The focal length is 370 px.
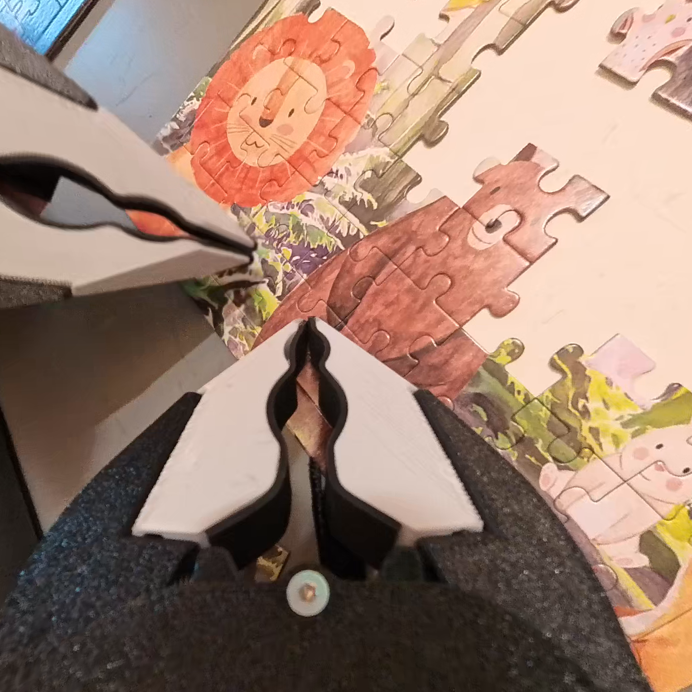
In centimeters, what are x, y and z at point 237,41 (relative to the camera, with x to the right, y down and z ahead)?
(-5.6, -15.5, 18.9)

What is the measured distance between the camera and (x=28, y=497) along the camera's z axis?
18.9 cm

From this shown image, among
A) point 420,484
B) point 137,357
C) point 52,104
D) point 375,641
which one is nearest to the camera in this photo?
point 375,641

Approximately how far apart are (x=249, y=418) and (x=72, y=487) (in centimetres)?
16.8

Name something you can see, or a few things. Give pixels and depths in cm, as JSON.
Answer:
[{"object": "jigsaw puzzle", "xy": [419, 263], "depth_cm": 14.8}]

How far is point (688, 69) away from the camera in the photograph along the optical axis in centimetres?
13.3

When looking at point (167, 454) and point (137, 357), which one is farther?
point (137, 357)

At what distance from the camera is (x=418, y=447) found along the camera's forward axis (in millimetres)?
80

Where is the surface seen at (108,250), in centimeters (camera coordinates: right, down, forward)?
(-7.9, -3.2, 11.6)

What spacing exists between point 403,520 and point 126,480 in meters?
0.054

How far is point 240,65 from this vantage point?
0.186 m

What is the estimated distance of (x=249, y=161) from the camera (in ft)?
0.583

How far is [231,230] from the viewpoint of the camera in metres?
0.138

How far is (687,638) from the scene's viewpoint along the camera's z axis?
11.1 cm

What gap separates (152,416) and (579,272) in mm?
190

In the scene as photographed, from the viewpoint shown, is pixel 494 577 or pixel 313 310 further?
pixel 313 310

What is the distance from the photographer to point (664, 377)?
0.122 meters

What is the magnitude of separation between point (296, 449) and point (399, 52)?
0.572 feet
